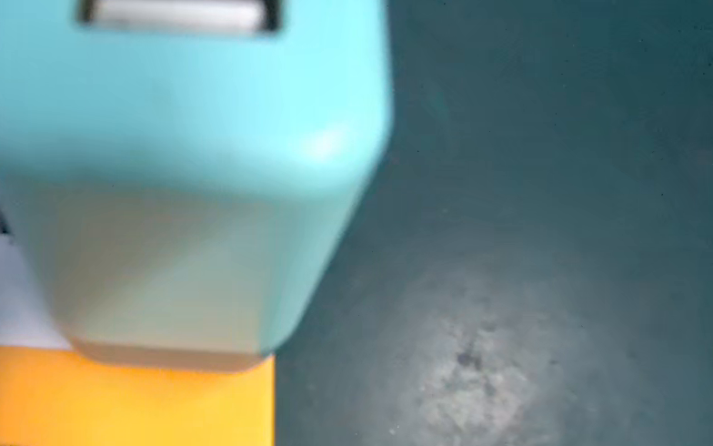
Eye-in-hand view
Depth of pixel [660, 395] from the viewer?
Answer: I'd estimate 0.125 m.
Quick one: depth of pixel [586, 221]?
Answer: It's roughly 0.133 m from the lens.
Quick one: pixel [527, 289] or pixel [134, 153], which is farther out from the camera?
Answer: Pixel [527, 289] is deeper.
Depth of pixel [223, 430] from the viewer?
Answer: That's 0.072 m.
